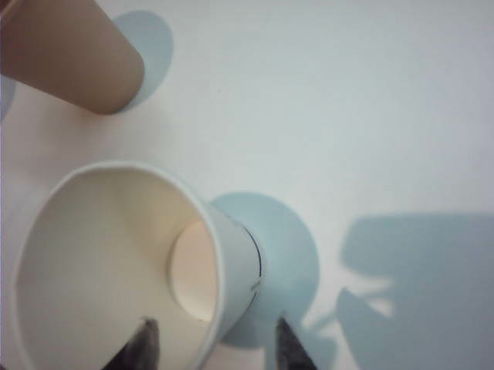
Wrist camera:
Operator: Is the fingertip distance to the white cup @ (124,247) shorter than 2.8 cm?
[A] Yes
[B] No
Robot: B
